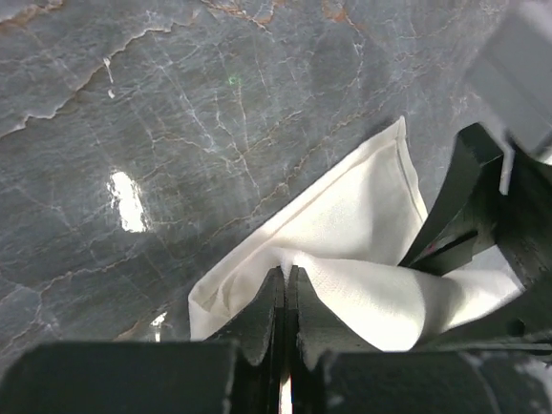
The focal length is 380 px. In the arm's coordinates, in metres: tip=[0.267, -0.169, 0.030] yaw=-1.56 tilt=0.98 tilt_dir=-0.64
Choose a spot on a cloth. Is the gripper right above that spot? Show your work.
Cloth: pixel (350, 226)
Spot straight below the gripper: (256, 267)
Error right in the image ≈ 0.066 m
Error up in the image ≈ 0.011 m
Image right, in the arm's axes = (cos(yaw), sin(yaw)) = (cos(-1.56), sin(-1.56)) = (0.011, -1.000)
Image up, in the arm's axes = (-sin(yaw), cos(yaw)) = (1.000, 0.011)
Move = error right × image right + error up × image up = 0.066 × (0.011, -1.000) + 0.011 × (1.000, 0.011) = (0.012, -0.066) m
Target = tip + move = (0.267, -0.169) + (0.012, -0.066) = (0.279, -0.235) m
Length of the move = √(0.012² + (-0.066)²) = 0.067 m
Lined up (within 0.02 m)? 0.067 ≥ 0.02, so no
